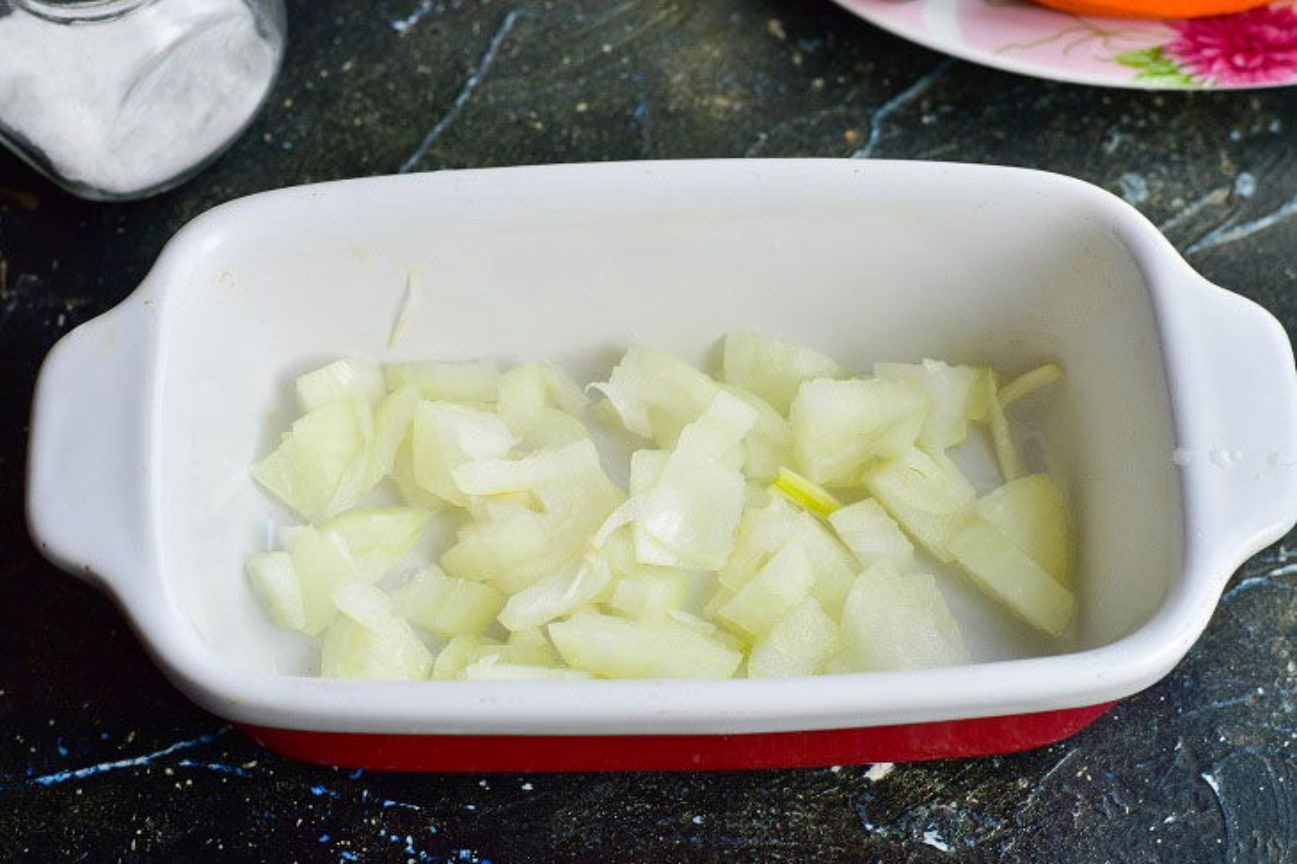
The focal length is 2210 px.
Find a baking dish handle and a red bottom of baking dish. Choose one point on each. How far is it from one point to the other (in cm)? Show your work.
Baking dish handle: pixel (95, 450), depth ≈ 36.4 cm
Red bottom of baking dish: pixel (681, 745), depth ≈ 36.2 cm
Offset in the image plane ≈ 10.8 cm
Depth offset = 36.4 - 36.2 = 0.2 cm
Straight-line distance = √(offset in the image plane² + depth offset²) = √(10.8² + 0.2²) = 10.8 cm
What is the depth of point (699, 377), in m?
0.411
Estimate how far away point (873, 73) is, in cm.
47.6
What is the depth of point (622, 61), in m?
0.478
